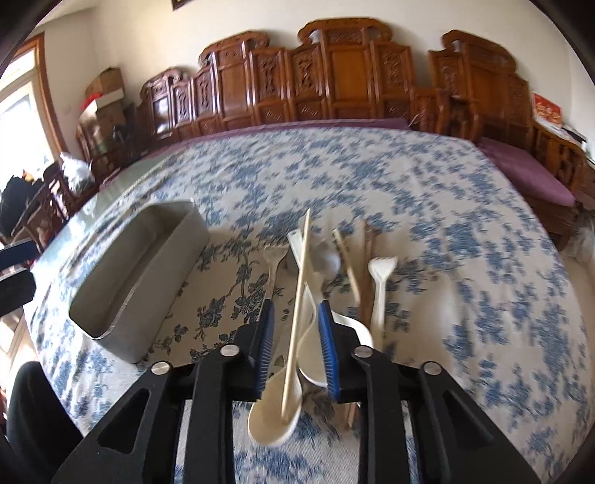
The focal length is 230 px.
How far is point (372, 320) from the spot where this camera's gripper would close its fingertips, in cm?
7.4

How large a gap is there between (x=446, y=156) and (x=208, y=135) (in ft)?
4.75

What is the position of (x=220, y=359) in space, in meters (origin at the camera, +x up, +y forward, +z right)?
(-0.037, 0.070, -0.026)

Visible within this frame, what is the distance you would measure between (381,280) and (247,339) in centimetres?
13.4

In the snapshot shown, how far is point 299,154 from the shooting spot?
458 millimetres

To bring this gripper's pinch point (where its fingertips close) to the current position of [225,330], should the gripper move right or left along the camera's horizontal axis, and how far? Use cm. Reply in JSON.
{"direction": "left", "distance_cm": 6.5}

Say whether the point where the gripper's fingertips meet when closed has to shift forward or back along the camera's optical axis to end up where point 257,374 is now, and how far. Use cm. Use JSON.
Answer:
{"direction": "back", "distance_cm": 5.9}

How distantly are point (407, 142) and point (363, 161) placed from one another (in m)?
0.18

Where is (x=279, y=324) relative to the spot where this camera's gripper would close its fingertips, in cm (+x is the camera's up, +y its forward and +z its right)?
(-2.6, 6.2, -1.5)

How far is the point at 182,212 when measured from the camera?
0.29 metres

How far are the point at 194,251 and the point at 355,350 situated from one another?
0.778 ft

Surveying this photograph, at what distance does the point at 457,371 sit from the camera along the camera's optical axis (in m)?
0.13

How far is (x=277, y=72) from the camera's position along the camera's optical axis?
1021 millimetres

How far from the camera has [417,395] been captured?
0.06 meters

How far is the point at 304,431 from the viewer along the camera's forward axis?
0.404 feet

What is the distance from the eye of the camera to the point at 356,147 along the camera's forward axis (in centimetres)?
45.3

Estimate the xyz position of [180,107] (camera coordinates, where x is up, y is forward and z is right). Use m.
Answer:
(1.065, 1.284, -0.857)

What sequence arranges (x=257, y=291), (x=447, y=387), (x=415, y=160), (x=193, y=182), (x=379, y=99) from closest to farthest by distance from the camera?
(x=447, y=387), (x=257, y=291), (x=415, y=160), (x=193, y=182), (x=379, y=99)

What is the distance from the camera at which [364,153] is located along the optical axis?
426 millimetres

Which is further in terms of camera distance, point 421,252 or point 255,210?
point 255,210

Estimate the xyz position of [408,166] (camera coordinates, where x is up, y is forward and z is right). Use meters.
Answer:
(0.156, 0.366, 0.208)

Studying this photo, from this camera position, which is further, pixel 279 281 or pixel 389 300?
pixel 279 281

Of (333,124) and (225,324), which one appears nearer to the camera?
(225,324)

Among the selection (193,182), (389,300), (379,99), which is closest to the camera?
(389,300)

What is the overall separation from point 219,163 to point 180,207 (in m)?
0.26

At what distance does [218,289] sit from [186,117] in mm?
1648

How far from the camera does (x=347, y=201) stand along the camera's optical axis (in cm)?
30.6
